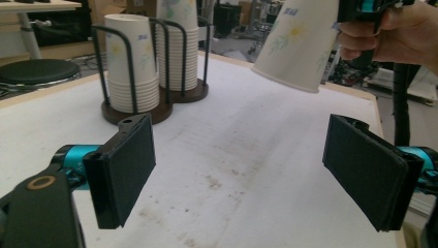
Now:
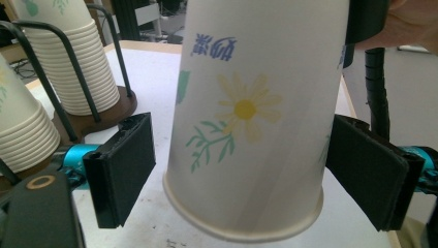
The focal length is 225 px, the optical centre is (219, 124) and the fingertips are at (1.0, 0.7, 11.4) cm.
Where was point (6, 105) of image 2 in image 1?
[147, 66]
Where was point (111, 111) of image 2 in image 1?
[191, 91]
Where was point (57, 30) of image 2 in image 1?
[182, 28]
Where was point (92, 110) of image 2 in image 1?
[182, 87]
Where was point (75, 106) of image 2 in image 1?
[173, 83]
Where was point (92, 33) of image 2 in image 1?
[196, 35]
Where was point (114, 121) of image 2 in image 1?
[191, 98]
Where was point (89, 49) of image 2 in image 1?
[192, 44]
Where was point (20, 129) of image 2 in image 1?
[146, 84]
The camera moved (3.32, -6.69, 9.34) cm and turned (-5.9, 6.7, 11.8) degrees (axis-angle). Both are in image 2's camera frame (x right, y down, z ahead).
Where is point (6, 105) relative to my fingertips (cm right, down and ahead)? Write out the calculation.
In image 1: (147, 66)
Lens distortion: small
Without the rotation = (147, 66) rotated by (5.9, -6.7, -11.8) degrees = (100, 57)
Shift in x = 100 - 6 = 94 px
Pixels from centre = 100 - 219 = -119 px
Depth = (focal length * move right - pixels from centre * move ahead) / shift = (225 * 3.32 - (-119) * 9.34) / 94 = (747 - (-1111.46)) / 94 = 1858.46 / 94 = 19.8 cm
Right of the camera ~ -18.9 cm
Down from the camera ~ -1.6 cm
From the fingertips = (right, down, depth) - fingertips = (-18.9, -1.6, 19.8) - (1.0, 0.7, 11.4) = (-19.9, -2.3, 8.4) cm
Between the fingers? no
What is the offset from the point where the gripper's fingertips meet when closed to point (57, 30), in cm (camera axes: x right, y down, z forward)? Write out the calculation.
In image 1: (182, 28)
Lens distortion: small
Without the rotation = (182, 28) rotated by (5.9, -6.7, -11.8) degrees = (129, 9)
Shift in x = 129 - 57 = 72 px
Pixels from centre = 129 - 219 = -90 px
Depth = (focal length * move right - pixels from centre * move ahead) / shift = (225 * 3.32 - (-90) * 9.34) / 72 = (747 - (-840.6)) / 72 = 1587.6 / 72 = 22.0 cm
Right of the camera ~ -16.0 cm
Down from the camera ~ -9.3 cm
From the fingertips = (right, down, depth) - fingertips = (-16.0, -9.3, 22.0) - (1.0, 0.7, 11.4) = (-17.0, -10.0, 10.6) cm
Between the fingers? no
